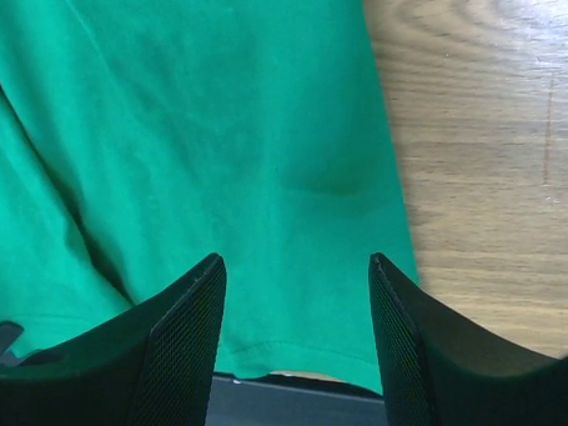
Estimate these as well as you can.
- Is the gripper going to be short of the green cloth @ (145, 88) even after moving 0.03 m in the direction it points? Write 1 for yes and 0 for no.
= 1
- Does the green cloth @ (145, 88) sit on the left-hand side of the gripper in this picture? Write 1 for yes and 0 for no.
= 1
